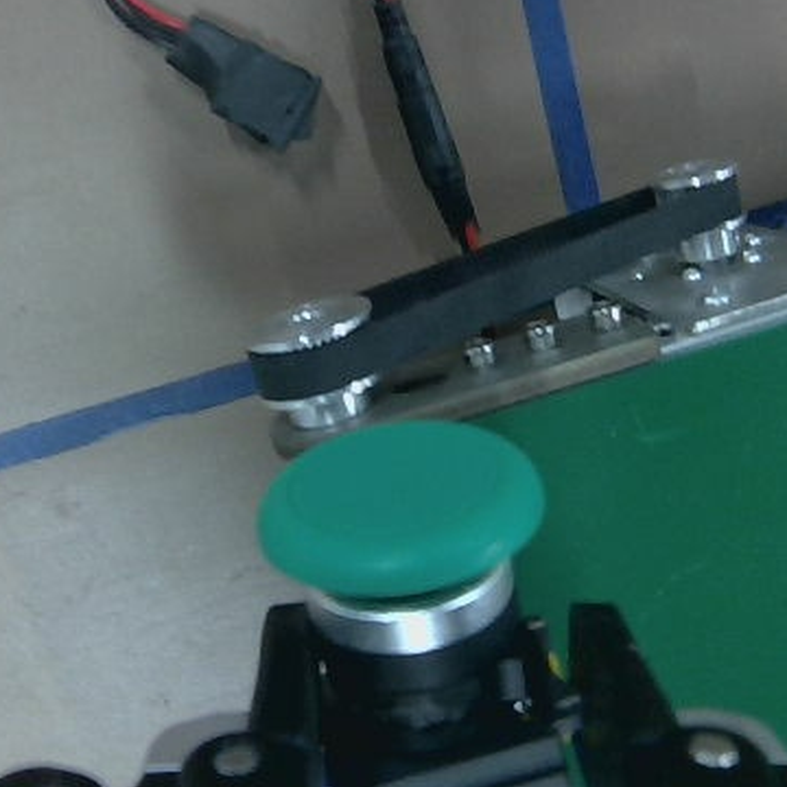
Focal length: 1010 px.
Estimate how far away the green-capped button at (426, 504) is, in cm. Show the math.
Actual span ≈ 3.9 cm
Endpoints: (260, 538), (539, 482)
Span in the image = sqrt((539 - 260)^2 + (538 - 482)^2) = 285 px
Depth = focal length * actual span / span in the image = 1010 * 3.9 / 285 = 13.8 cm
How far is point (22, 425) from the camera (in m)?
0.269
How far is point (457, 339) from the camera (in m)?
0.212
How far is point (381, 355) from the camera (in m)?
0.205
